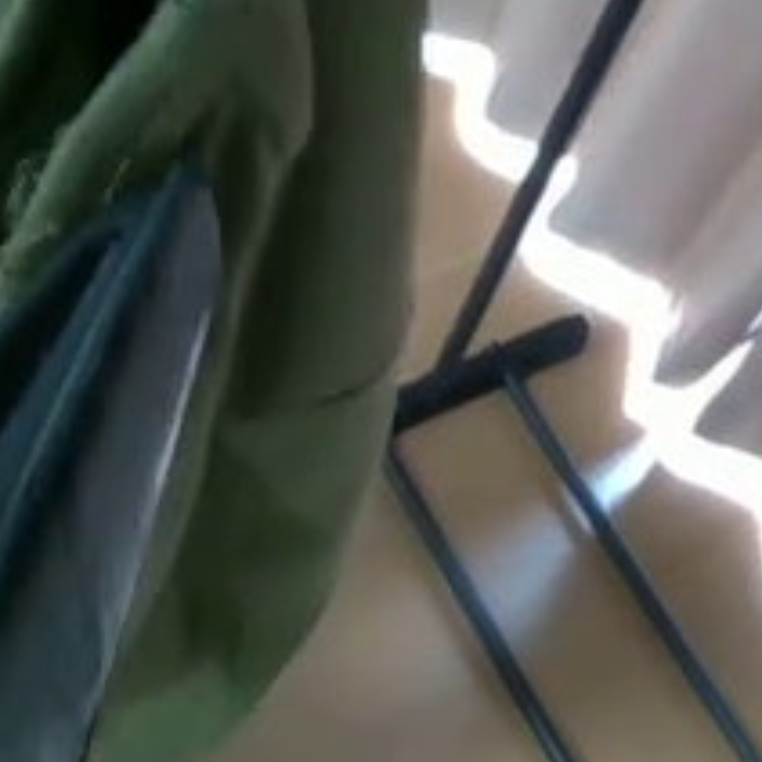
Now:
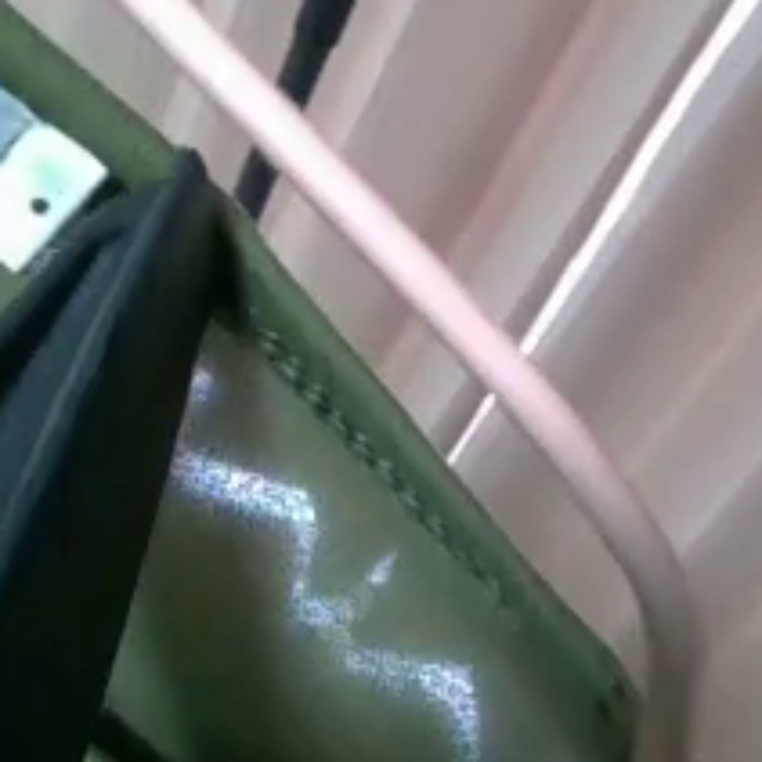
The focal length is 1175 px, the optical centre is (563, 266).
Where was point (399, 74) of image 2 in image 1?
out of view
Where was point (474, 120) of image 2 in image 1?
out of view
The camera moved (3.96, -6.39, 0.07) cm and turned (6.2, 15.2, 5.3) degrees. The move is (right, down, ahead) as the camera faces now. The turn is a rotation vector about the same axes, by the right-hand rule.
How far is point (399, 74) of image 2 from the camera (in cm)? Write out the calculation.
Match in image 1: out of view, so can't triangulate
Depth ~ 79.4 cm
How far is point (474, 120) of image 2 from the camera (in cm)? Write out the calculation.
Match in image 1: out of view, so can't triangulate
Depth ~ 78.5 cm
